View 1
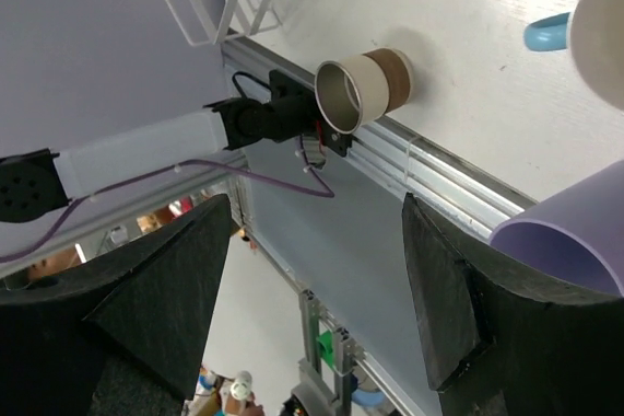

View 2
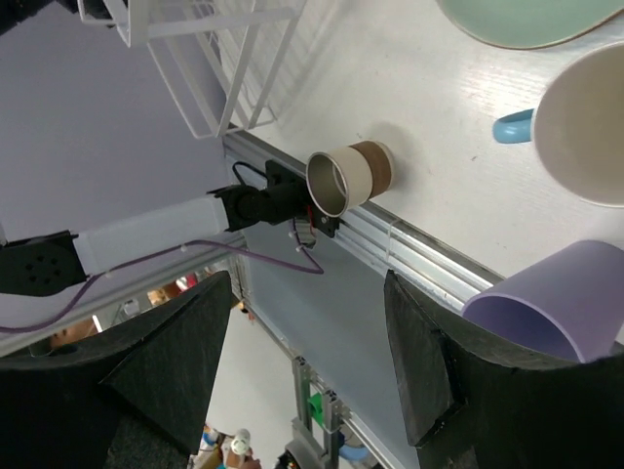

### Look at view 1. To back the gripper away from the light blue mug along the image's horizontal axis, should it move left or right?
Left.

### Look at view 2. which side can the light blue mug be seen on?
Right.

